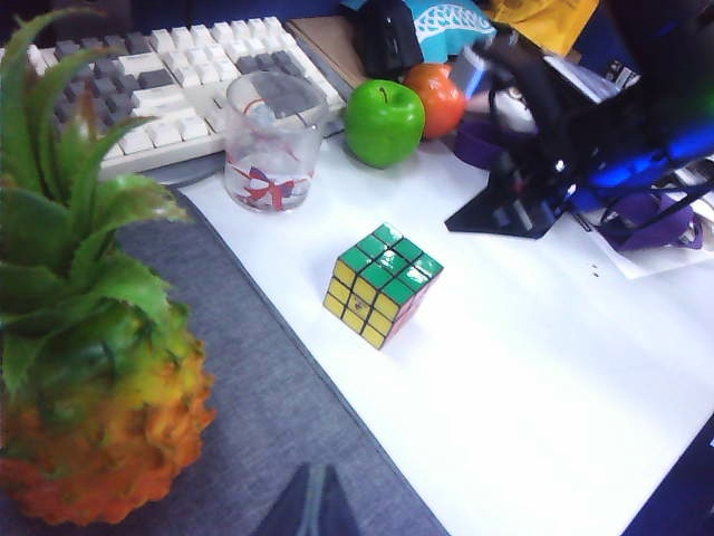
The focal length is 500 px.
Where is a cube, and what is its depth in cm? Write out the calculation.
Position in the image: (383, 276)
Opposite edges: (346, 323), (410, 241)
Span in the image = sqrt((410 - 346)^2 + (323 - 241)^2) = 104 px
Physical span ≈ 7.6 cm
Distance from the camera = focal length * physical span / span in the image = 500 * 7.6 / 104 = 36.5 cm
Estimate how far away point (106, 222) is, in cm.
15.6
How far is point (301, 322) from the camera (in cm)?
37.1
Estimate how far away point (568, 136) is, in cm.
30.4
